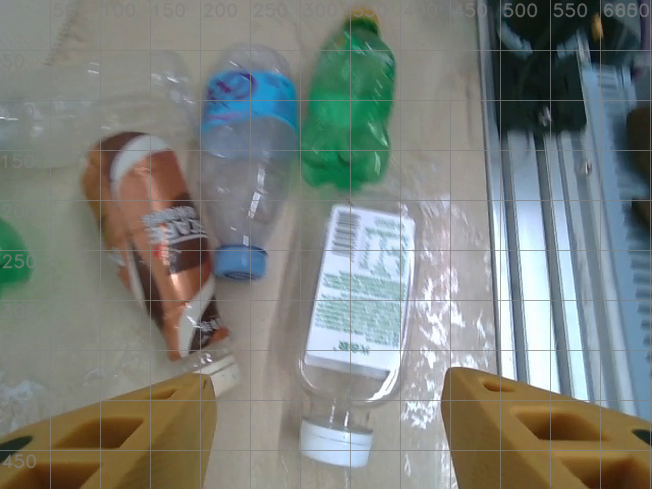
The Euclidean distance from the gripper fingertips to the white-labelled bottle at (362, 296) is 141 mm.
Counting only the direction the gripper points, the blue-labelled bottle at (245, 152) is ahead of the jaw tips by 194 mm.
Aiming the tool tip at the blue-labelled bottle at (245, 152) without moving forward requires 53 mm to the left and 10 mm up.
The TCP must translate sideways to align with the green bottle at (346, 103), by 14 mm to the right.
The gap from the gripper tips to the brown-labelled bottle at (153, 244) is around 164 mm.
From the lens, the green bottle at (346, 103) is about 259 mm away.
